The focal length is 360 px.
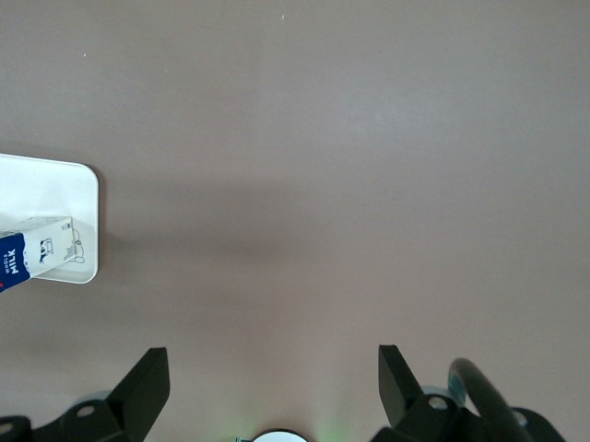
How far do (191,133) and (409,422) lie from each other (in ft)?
1.876

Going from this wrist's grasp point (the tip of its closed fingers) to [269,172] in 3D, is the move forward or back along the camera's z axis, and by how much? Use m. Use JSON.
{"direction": "forward", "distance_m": 0.434}

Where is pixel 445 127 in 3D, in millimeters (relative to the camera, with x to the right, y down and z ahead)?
(238, -152, 569)

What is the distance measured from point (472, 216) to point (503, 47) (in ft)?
0.871

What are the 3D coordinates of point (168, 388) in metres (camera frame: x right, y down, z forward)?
(-0.053, 0.069, 0.146)

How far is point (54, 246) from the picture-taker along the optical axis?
23.01 inches

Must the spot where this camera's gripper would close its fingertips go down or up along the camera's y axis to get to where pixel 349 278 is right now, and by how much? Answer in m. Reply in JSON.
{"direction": "down", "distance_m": 0.040}

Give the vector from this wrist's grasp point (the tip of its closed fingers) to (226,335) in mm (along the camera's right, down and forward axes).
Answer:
(-123, 154, 506)

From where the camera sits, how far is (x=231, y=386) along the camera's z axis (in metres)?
0.695

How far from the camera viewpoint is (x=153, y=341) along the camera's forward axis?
2.232ft

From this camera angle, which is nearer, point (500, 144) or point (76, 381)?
point (500, 144)

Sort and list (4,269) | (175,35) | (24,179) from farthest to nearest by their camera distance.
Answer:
(24,179), (175,35), (4,269)

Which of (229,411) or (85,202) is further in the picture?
(229,411)

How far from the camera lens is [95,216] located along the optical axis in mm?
622

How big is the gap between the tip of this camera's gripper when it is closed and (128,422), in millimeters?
67

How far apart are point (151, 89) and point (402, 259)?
0.507m

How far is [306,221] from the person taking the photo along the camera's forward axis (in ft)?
2.014

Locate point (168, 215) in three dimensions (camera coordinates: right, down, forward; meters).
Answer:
(-0.226, -0.013, 0.623)

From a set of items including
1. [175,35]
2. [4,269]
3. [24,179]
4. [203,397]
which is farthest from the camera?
[203,397]

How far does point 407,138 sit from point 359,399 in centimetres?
49.5

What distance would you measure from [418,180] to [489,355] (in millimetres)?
359

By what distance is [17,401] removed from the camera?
727 mm

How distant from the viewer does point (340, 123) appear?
57.5 centimetres

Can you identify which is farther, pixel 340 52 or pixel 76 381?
pixel 76 381

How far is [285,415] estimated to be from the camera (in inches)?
27.73

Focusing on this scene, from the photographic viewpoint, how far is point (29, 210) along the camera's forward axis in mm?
625

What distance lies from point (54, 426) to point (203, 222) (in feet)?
1.740
